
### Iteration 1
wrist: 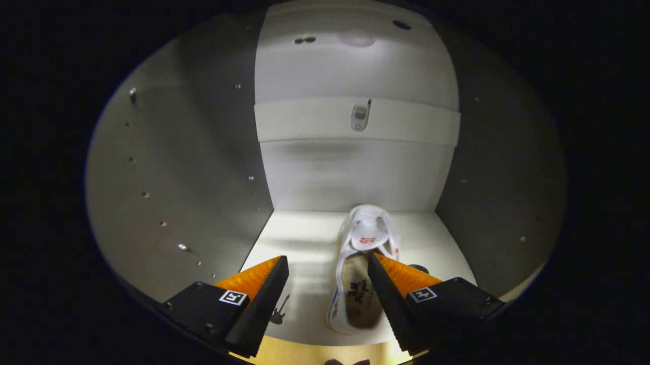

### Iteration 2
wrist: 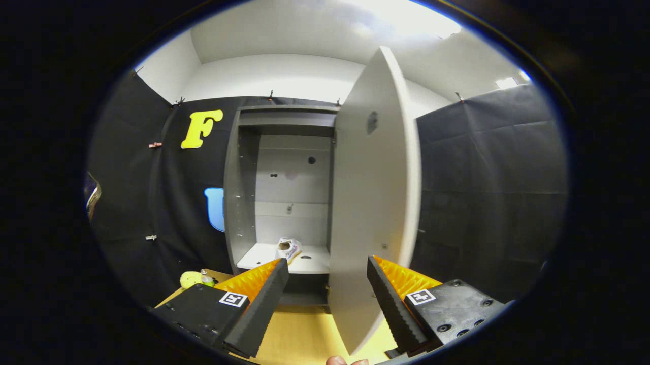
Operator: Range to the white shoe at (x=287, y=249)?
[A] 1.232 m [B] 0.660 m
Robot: [B]
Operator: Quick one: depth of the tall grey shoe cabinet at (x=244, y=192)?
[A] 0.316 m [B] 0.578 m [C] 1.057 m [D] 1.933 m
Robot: [B]
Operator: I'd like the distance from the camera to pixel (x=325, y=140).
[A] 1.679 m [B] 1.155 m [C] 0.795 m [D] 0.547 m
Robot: [C]
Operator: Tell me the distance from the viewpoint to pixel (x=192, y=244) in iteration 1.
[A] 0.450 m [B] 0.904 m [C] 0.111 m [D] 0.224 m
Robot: [C]
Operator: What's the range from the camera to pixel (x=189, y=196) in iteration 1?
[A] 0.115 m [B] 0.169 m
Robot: [A]
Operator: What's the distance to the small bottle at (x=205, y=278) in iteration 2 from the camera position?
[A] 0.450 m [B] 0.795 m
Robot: [A]
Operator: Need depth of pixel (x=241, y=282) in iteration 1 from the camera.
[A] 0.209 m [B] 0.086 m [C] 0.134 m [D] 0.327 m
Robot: [B]
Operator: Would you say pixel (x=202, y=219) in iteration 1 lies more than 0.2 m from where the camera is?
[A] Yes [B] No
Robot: [B]
